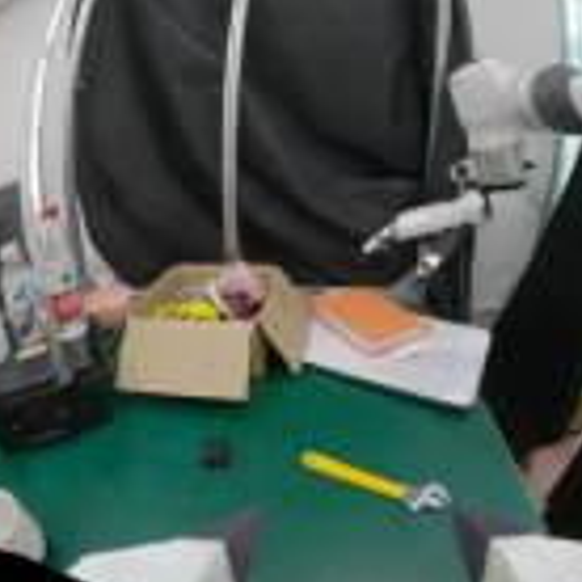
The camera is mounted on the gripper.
(1) Camera distance of the yellow wrench at (x=373, y=482)?
Solution: 15.9 inches.
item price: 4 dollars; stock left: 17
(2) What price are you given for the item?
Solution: 4 dollars
(3) Which one is deeper in the image, the cardboard box at (x=196, y=347) or the orange book at (x=369, y=318)?
Solution: The orange book.
(4) Report the point-to-point distance between the small black block at (x=212, y=453) and the orange book at (x=369, y=318).
Solution: 17.2 inches.
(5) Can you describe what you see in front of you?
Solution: I see a green work surface with an open box of assorted items, an adjustable wrench, a small black object and an orange book resting on a flat silver-grey item. Bottles stand on the left, and a white robot arm reaches in from the upper right. Dark fabric hangs behind it all.
(6) What is the depth value of the green table at (x=301, y=428)?
Solution: 20.6 inches.
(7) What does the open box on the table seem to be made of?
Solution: It seems to be made of brown cardboard.
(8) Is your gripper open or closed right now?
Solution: My gripper is open, with a wide gap between its two fingers.
